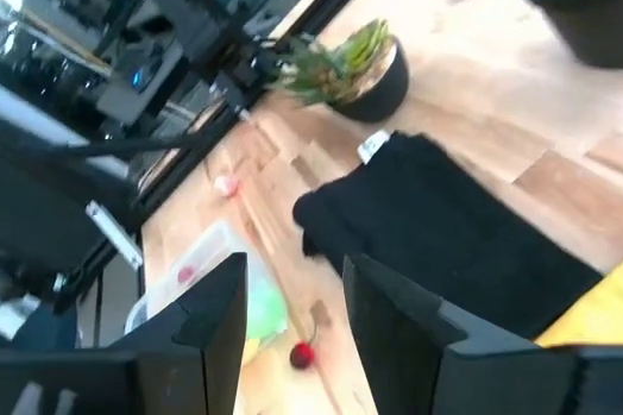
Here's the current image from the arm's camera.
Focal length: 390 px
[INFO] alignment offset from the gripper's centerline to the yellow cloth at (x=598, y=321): Right: 182 mm / down: 87 mm
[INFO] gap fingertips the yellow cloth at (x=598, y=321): 219 mm
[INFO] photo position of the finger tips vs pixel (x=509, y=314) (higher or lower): Higher
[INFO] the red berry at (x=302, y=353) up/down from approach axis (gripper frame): Down: 193 mm
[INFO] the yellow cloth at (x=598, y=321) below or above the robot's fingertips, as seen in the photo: Below
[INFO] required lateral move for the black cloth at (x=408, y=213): Right
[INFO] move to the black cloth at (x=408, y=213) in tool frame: Right: 117 mm / down: 75 mm / forward: 222 mm
